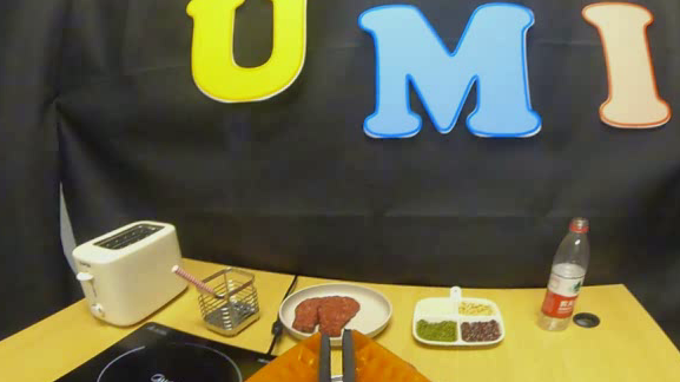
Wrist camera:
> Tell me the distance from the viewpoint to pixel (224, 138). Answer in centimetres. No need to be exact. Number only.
83
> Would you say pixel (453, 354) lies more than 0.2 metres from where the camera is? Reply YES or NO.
YES
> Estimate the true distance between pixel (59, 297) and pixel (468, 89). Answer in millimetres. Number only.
1497
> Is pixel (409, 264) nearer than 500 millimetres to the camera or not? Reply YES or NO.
NO
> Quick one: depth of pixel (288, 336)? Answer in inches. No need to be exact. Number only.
24
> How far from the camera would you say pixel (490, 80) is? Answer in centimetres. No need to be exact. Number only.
66
